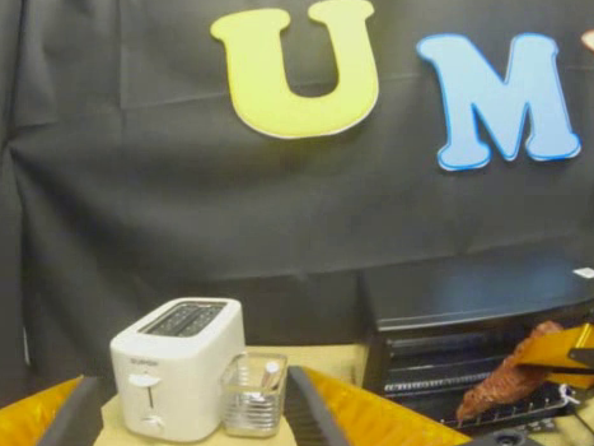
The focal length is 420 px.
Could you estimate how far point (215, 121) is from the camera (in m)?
0.799

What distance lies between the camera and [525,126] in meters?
0.777

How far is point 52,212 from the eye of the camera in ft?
2.534

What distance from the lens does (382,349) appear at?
427 mm

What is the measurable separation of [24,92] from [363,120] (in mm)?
768

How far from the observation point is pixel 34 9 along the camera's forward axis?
2.512ft

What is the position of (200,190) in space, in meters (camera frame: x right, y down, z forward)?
(-0.195, -0.074, 0.806)

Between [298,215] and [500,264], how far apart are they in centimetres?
40.5

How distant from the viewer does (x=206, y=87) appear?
80.4 centimetres

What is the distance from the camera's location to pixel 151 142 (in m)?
0.795

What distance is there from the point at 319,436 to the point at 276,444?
0.467 metres

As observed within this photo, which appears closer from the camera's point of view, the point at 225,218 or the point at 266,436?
the point at 266,436

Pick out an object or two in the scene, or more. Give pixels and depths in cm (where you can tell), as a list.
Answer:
- small clear container [253, 377]
- white two-slot toaster [178, 349]: 44.3 cm

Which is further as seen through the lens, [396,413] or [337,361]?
[337,361]

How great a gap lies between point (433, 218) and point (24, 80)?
3.208 ft

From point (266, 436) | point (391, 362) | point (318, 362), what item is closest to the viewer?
point (391, 362)

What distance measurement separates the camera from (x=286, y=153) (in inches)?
31.57

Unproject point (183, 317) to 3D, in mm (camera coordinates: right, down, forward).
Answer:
(-158, 160, 564)
